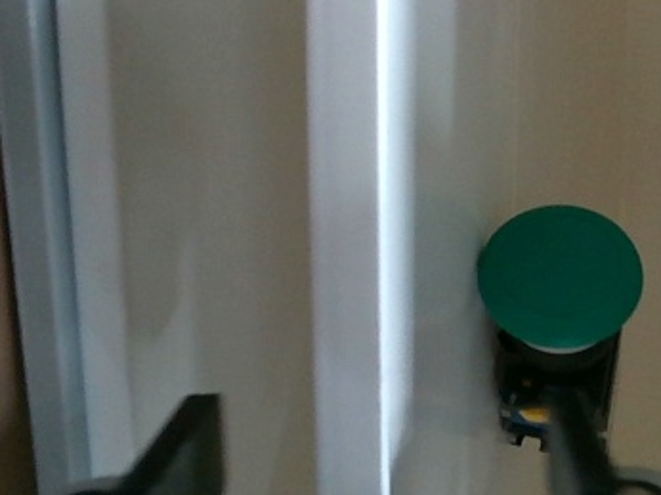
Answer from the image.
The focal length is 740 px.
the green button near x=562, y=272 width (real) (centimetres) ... 3.6
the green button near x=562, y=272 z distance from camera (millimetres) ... 173
